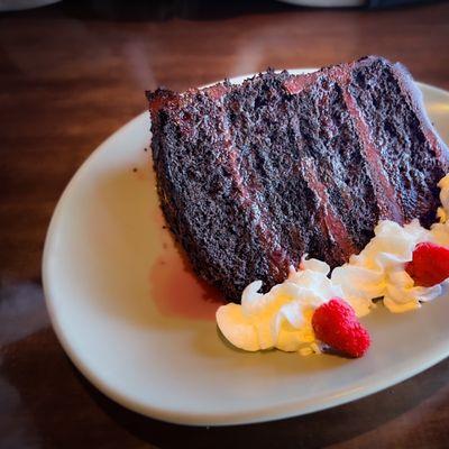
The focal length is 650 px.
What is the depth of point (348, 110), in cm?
35.6
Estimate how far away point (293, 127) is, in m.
0.345
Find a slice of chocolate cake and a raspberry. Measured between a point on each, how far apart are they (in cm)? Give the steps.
Slice of chocolate cake: at (293, 166), depth ≈ 34.2 cm
Raspberry: at (340, 328), depth ≈ 28.7 cm
Offset in the image plane ≈ 7.9 cm
Depth offset = 34.2 - 28.7 = 5.5 cm
Straight-line distance = √(offset in the image plane² + depth offset²) = √(7.9² + 5.5²) = 9.6 cm
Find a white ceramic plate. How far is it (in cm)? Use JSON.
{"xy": [177, 329], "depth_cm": 30.8}
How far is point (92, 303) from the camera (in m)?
0.305
